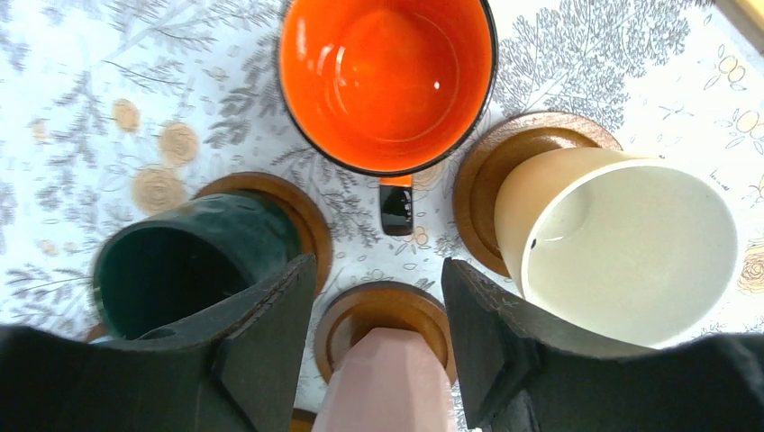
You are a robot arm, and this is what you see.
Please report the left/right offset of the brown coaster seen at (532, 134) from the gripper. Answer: right by 9.1 cm
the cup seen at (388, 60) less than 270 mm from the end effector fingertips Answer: yes
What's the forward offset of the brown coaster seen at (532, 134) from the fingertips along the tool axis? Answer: roughly 10.7 cm
